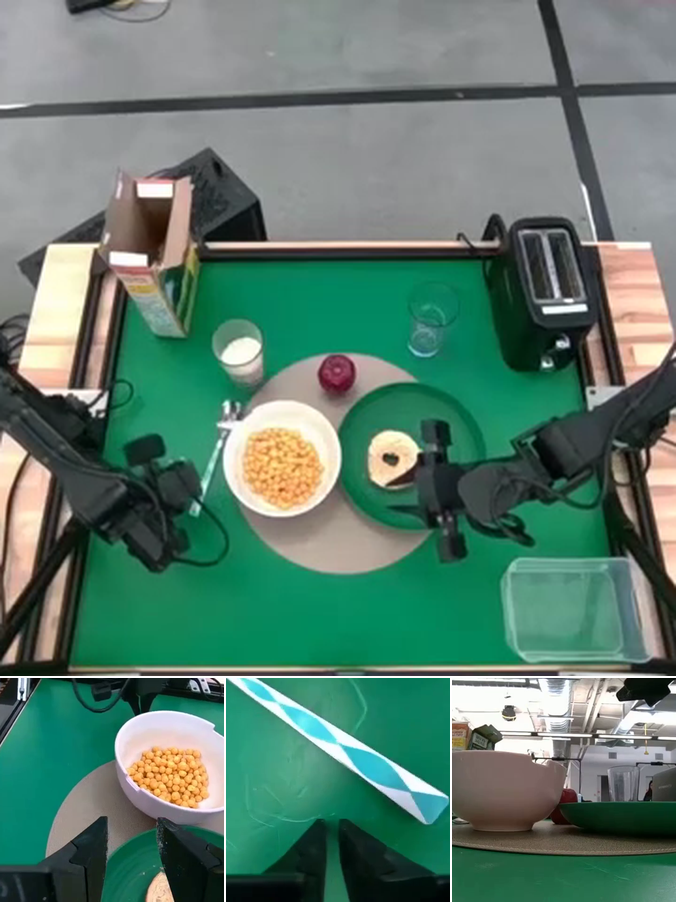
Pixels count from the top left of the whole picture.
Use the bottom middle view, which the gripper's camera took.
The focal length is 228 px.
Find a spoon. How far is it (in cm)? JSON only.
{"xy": [330, 739], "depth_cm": 11.1}
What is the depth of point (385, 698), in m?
0.107
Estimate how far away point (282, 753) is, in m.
0.118
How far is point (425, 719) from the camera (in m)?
0.104
